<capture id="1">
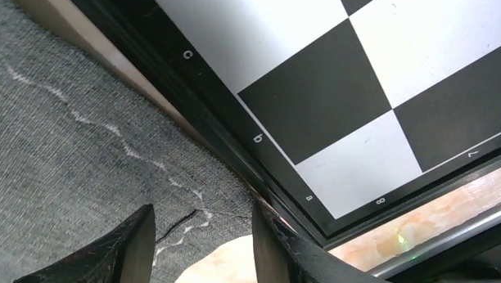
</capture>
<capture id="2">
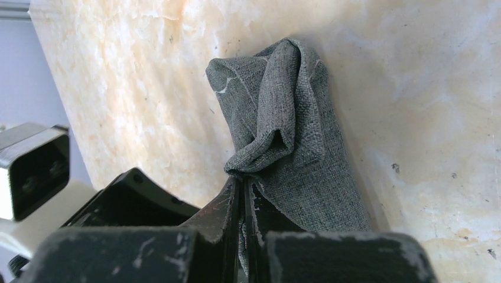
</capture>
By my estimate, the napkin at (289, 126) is 5.3 in from the camera.
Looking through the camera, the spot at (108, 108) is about 16.6 in away.
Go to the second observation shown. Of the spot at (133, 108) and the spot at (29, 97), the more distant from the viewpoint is the spot at (29, 97).
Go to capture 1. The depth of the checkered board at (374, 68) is 4.2 in.
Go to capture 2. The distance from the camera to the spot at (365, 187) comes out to 6.2 in.
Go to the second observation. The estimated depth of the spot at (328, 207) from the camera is 6.1 in.
